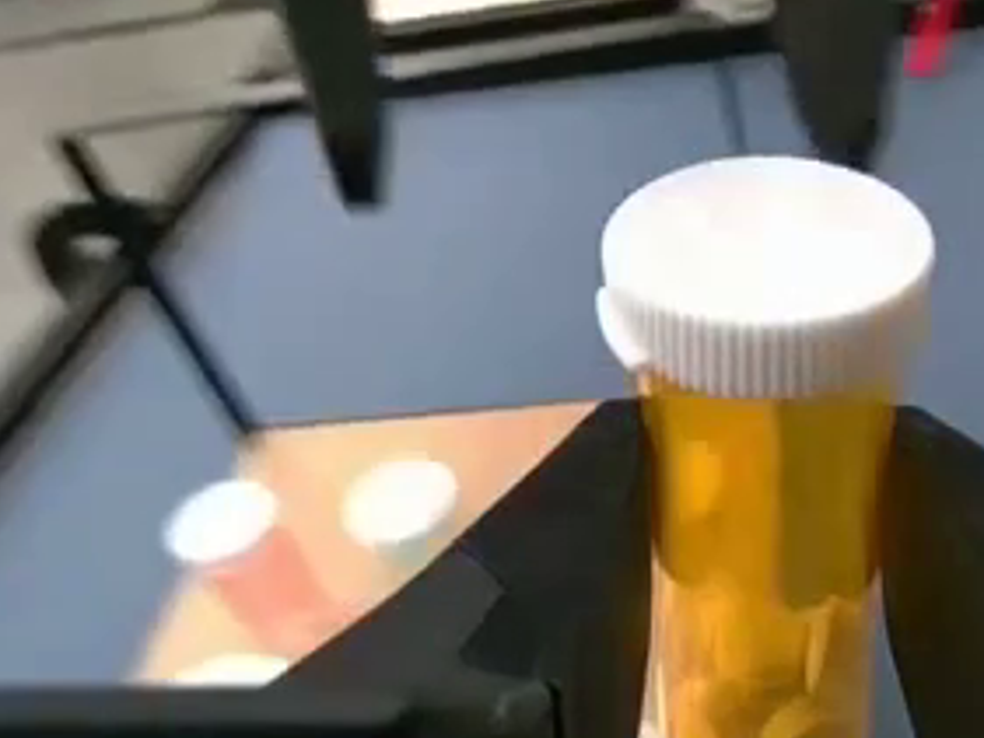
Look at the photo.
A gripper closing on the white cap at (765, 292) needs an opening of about 0.025 meters.
